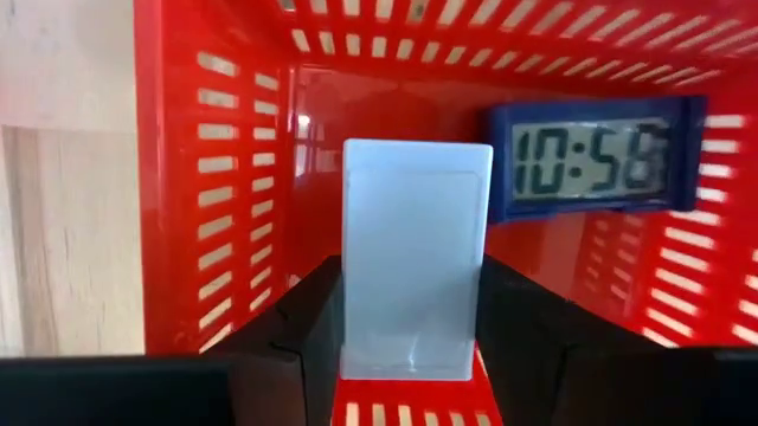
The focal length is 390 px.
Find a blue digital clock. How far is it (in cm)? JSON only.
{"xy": [593, 160], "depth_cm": 11.6}
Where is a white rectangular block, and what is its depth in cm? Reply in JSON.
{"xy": [413, 249], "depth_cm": 10.0}
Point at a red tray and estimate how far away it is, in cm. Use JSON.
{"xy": [201, 178], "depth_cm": 8.0}
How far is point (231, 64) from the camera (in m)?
0.087
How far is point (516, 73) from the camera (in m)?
0.115
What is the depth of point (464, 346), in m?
0.102
